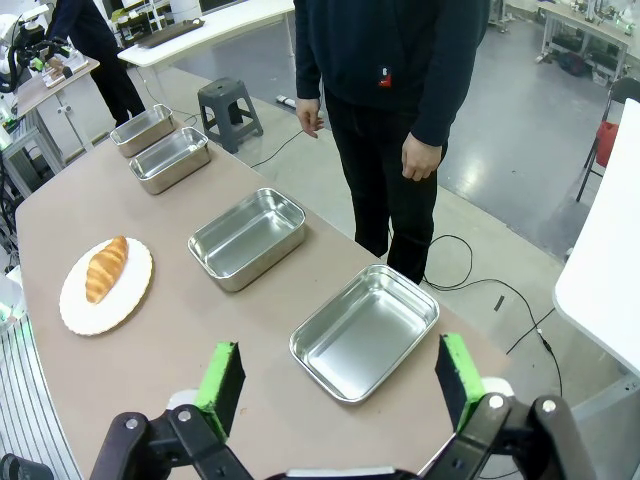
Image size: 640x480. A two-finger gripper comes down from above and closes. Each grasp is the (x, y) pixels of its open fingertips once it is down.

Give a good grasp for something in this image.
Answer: [[387, 356], [416, 372]]

